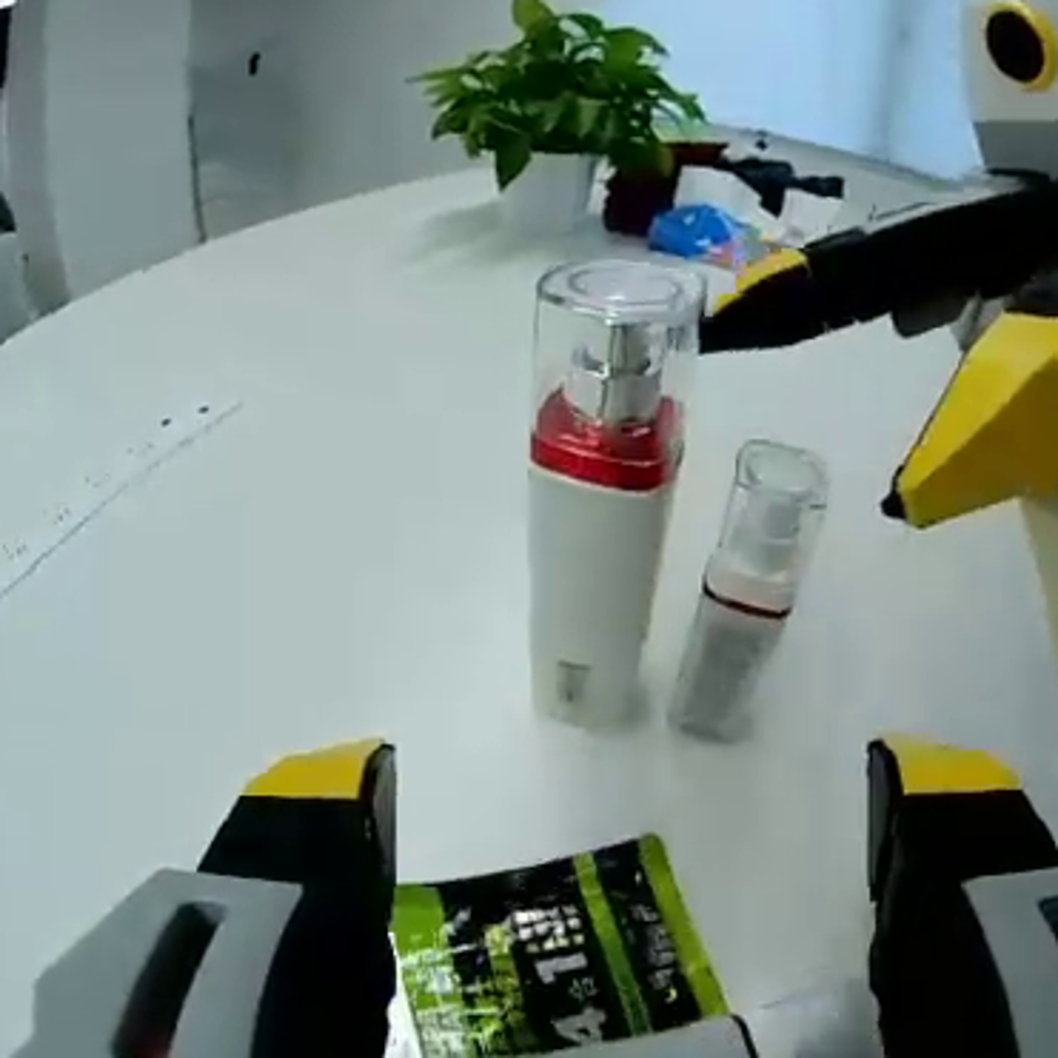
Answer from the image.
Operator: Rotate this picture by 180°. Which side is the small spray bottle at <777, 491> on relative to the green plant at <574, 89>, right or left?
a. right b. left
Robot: b
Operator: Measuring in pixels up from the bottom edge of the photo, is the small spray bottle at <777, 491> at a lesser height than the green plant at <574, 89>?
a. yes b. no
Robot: a
